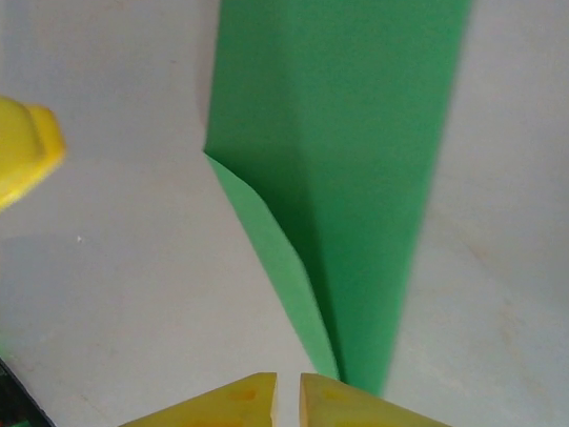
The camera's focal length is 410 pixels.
In the gripper's forward direction, the gap from the tips to the green paper @ <332, 81> measures 8 cm.
Aligning the claw with the green paper @ <332, 81> in the end effector's frame takes 1 cm right and 6 cm up.
